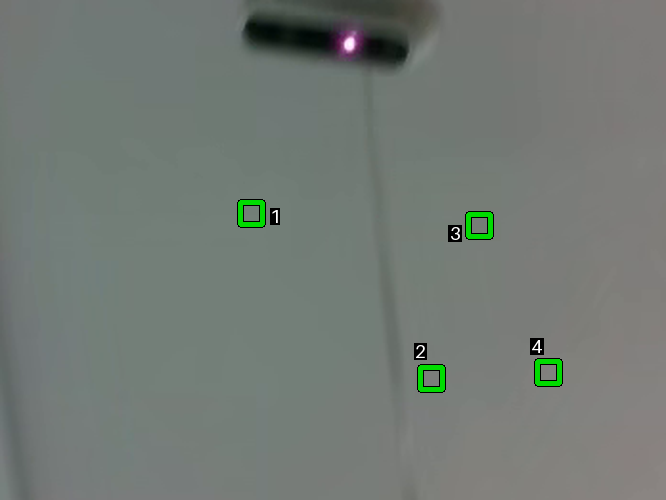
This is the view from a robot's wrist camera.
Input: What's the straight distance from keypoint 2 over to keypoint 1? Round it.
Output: Roughly 19 cm.
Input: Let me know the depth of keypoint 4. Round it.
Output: Roughly 87 cm.
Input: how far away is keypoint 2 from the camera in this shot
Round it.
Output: Roughly 89 cm.
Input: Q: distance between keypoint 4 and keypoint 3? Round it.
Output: Roughly 12 cm.
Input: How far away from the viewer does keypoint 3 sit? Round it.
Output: Roughly 86 cm.
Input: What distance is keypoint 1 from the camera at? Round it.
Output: Roughly 91 cm.
